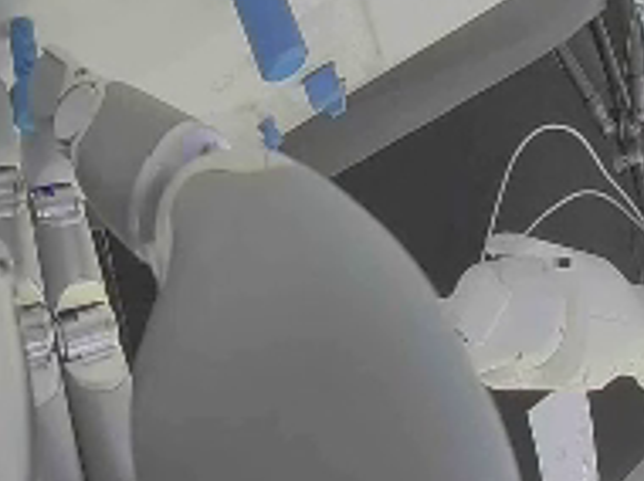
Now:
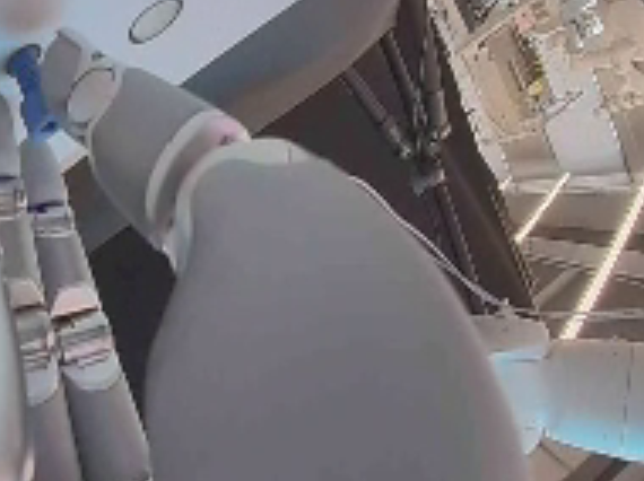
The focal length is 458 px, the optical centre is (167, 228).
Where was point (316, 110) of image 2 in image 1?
[531, 78]
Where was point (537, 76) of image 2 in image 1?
out of view
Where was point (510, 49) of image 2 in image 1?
out of view
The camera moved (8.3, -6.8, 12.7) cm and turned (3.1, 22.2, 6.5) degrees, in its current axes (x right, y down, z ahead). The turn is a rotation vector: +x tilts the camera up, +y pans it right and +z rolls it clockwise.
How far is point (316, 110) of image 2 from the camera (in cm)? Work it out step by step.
Same point in image 1: (531, 78)
Lens distortion: too large to triangulate
Depth by eye ≈ 66.2 cm
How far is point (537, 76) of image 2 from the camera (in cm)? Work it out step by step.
Same point in image 1: out of view, so can't triangulate
Depth by eye ≈ 276.1 cm
